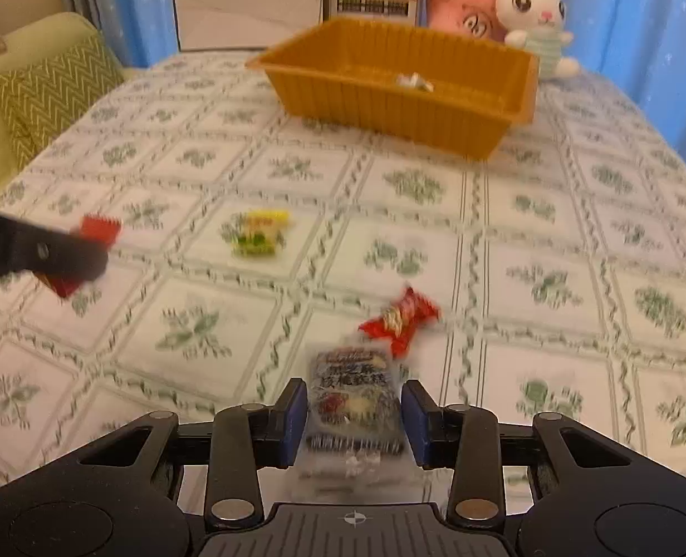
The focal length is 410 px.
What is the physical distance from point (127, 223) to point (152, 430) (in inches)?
10.63

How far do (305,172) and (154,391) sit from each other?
21.6cm

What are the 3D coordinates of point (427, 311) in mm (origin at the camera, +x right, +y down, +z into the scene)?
(48, 19, 230)

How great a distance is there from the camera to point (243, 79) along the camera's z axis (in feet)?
1.640

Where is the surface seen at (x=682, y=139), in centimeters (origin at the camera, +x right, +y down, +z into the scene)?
(74.5, -31.6, 65.3)

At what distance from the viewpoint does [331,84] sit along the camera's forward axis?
0.355 metres

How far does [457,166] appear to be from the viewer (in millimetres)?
351

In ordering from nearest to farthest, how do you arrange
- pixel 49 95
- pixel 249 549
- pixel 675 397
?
pixel 249 549 < pixel 675 397 < pixel 49 95

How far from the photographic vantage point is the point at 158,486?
64 mm

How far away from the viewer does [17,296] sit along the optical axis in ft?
0.813

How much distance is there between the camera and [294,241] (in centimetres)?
28.4

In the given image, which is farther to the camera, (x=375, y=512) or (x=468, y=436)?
(x=468, y=436)

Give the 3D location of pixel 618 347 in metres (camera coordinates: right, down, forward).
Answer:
(0.172, 0.042, 0.217)

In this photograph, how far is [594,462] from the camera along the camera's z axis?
6.7 centimetres

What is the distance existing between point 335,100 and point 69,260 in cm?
30.2

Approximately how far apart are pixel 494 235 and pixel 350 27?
14.55 inches

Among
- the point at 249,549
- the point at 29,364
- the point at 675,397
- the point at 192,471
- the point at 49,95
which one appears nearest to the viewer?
the point at 249,549

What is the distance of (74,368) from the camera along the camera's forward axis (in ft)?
0.688

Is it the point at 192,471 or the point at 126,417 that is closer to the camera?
the point at 192,471

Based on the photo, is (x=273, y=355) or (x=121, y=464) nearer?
(x=121, y=464)

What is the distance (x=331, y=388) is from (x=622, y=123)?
1.833 feet

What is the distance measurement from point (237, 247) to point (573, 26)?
2.495 ft

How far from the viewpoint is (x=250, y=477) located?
0.215 ft
